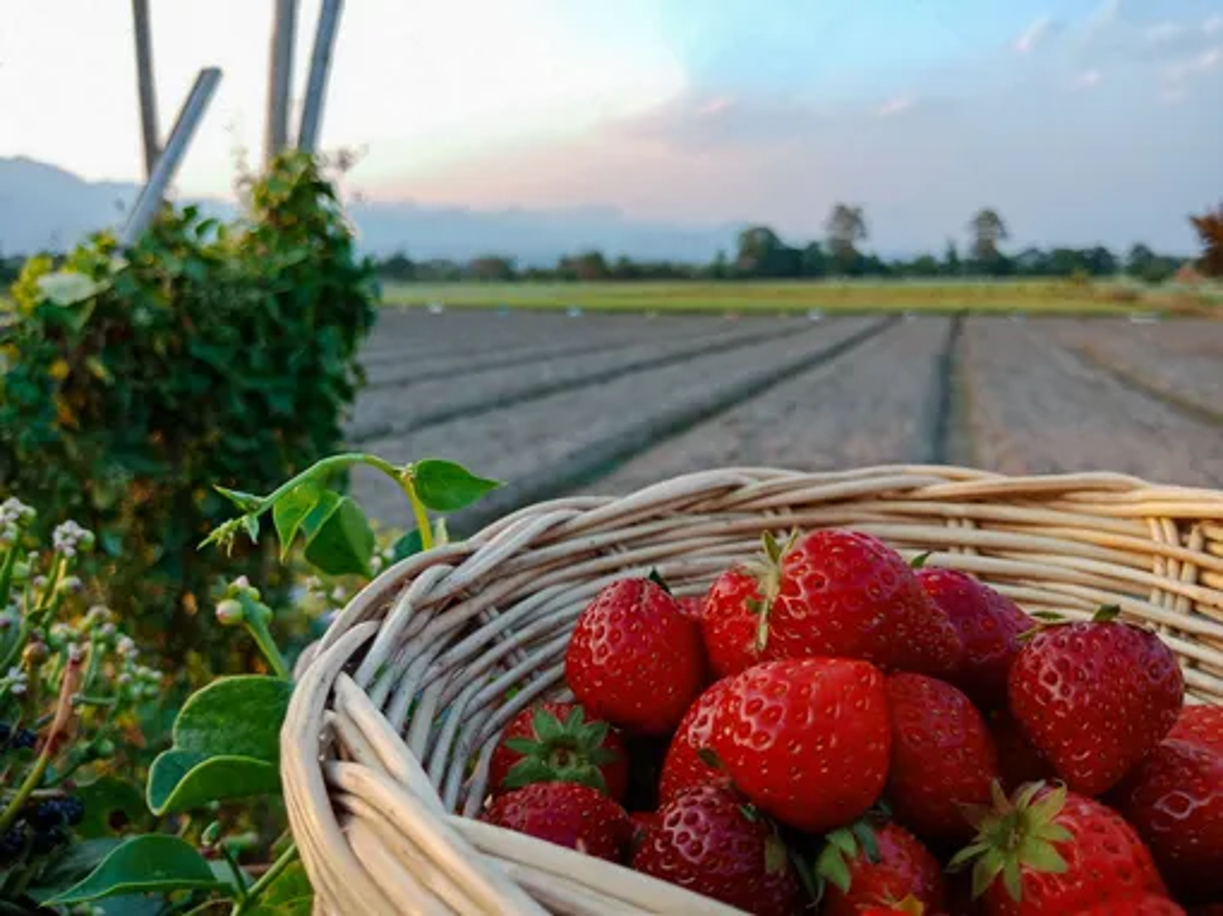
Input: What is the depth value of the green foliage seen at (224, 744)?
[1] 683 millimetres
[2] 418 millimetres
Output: 2
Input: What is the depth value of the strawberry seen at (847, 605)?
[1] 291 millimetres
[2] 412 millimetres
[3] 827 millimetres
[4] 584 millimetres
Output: 2
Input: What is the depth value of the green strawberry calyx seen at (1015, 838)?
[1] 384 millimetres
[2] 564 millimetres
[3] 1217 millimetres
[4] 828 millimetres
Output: 1
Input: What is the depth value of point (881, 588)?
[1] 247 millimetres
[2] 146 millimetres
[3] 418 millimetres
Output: 3
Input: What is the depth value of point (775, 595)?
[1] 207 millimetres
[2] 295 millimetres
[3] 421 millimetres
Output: 3
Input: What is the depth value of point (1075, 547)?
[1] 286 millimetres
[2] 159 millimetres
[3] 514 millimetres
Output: 3
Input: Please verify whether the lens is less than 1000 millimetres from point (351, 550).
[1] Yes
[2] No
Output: 1
